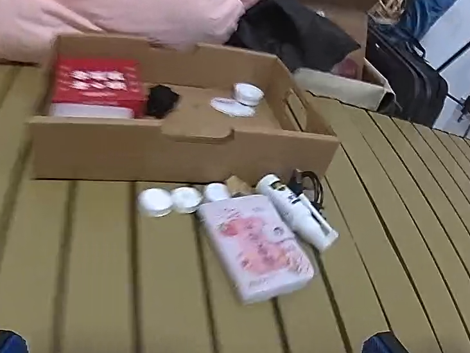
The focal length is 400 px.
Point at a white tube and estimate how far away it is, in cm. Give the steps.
Position in the image: (296, 209)
Opposite edges: (264, 176), (329, 246)
Span in the image = √((329 − 264)² + (246 − 176)²) = 96 px
Physical span ≈ 9.5 cm
Depth = focal length × physical span ÷ span in the image = 400 × 9.5 ÷ 96 = 39.6 cm
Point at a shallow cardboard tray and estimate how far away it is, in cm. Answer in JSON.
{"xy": [183, 145], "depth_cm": 36.4}
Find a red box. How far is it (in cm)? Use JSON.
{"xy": [100, 86], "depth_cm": 43.8}
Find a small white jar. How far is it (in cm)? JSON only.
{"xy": [248, 94], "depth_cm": 52.7}
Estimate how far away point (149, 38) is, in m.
0.509
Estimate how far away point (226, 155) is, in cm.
38.1
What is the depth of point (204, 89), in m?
0.542
